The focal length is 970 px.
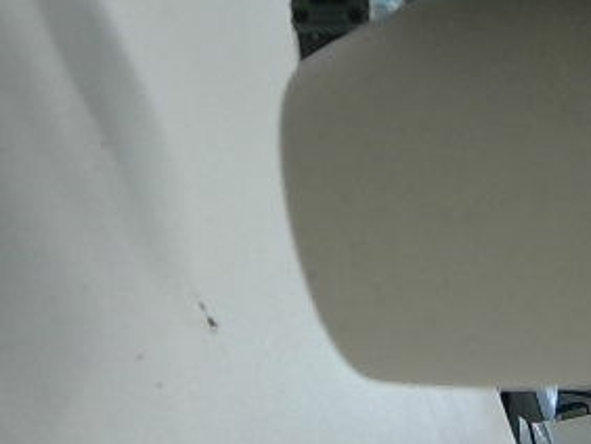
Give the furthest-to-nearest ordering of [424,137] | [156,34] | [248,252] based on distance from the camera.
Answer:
[248,252] > [156,34] > [424,137]

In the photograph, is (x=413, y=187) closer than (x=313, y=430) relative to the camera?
Yes

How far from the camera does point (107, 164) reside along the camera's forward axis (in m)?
0.249

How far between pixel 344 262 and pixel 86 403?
0.382 ft

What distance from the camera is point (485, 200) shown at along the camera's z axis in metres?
0.107

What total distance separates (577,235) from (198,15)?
23.7 centimetres

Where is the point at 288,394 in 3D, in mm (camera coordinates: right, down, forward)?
(-2, 55, 325)

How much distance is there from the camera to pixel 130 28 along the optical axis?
0.275 meters

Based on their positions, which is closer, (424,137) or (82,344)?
(424,137)

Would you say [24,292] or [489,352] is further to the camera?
[24,292]

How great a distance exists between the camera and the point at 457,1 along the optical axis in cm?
11.4

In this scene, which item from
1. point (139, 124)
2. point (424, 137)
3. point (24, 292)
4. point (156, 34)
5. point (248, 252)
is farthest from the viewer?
point (248, 252)

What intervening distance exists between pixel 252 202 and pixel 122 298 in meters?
0.096

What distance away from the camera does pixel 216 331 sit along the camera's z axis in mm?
286

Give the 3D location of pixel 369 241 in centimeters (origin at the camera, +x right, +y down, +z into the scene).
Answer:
(0.9, 0.2, 11.7)

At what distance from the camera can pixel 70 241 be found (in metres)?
0.227

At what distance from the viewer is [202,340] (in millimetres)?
277

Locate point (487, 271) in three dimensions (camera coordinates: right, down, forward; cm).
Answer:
(2.2, 0.6, 11.0)

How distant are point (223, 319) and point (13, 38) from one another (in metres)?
0.106

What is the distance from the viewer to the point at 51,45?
0.774 ft

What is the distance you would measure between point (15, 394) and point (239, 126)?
0.503 feet

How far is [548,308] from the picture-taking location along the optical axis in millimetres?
108

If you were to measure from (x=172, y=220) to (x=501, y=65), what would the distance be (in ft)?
0.587
